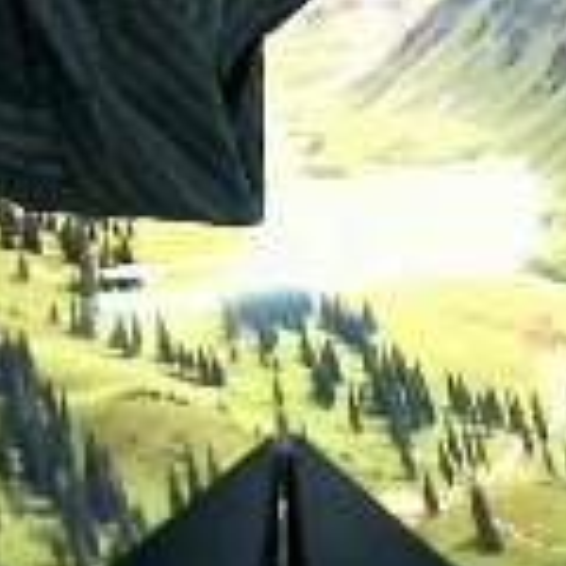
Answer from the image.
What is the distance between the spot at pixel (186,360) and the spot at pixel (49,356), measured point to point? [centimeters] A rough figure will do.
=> 6 centimeters
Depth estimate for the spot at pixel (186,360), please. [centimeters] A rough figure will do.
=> 51 centimeters
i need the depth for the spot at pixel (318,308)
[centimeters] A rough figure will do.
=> 54 centimeters
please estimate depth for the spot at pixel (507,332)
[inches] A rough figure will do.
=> 22 inches
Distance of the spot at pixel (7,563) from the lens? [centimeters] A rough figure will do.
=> 44 centimeters
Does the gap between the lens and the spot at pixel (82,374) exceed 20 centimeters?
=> yes
